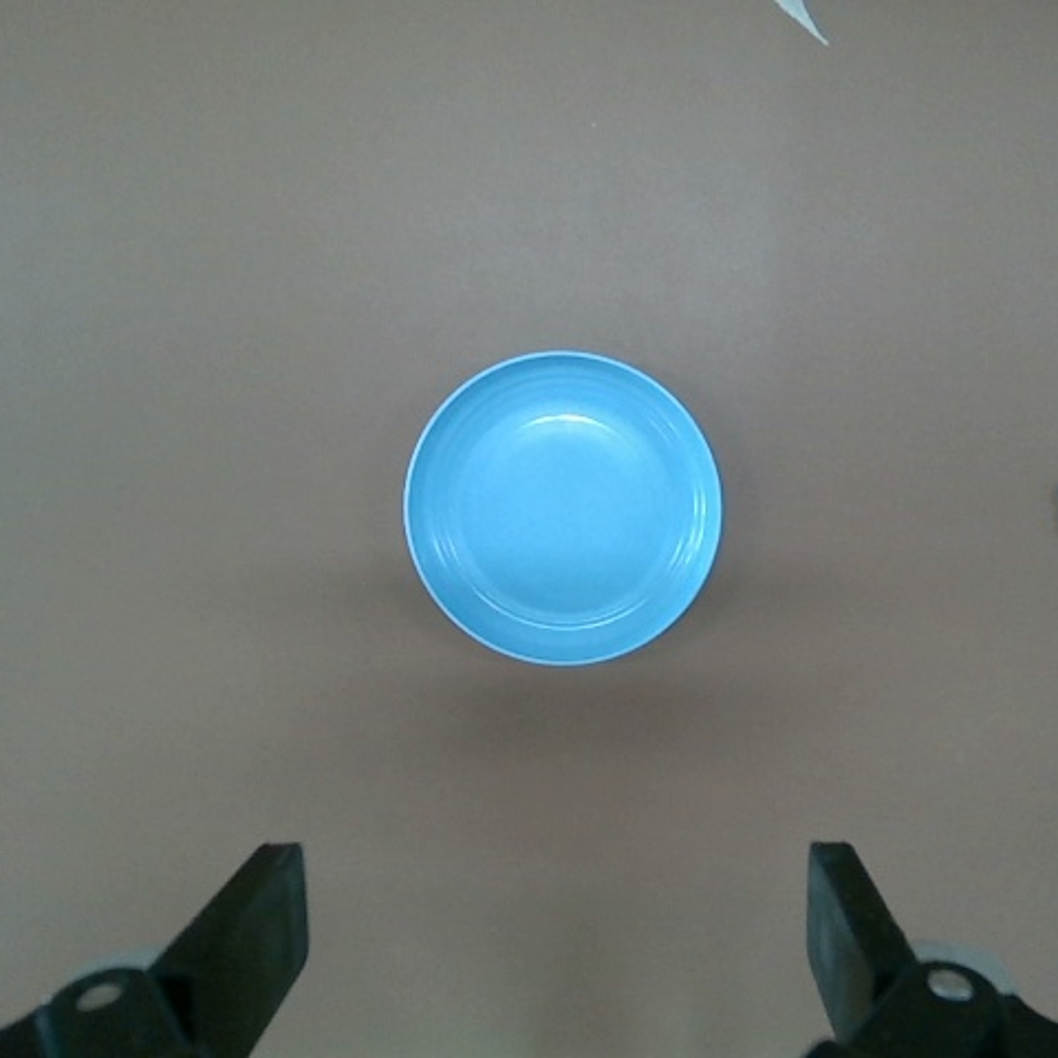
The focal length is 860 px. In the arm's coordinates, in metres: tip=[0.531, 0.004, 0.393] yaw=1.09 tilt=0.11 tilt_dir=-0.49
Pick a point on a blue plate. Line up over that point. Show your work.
Blue plate: at (560, 538)
Going straight down, the gripper lands at: (597, 513)
Offset right in the picture ≈ -0.023 m
Offset up in the picture ≈ -0.016 m
Picture right, in the arm's axes = (cos(yaw), sin(yaw)) = (cos(1.09), sin(1.09)) = (0.462, 0.887)
Picture up, in the arm's axes = (-sin(yaw), cos(yaw)) = (-0.887, 0.462)
Move = offset right · picture right + offset up · picture up = -0.023 · (0.462, 0.887) + (-0.016) · (-0.887, 0.462) = (0.004, -0.028) m
New position = tip + move = (0.531, 0.004) + (0.004, -0.028) = (0.535, -0.024) m
Distance to move = √(0.004² + (-0.028)²) = 0.028 m
Lined up already (within 0.02 m)? 0.028 ≥ 0.02, so no
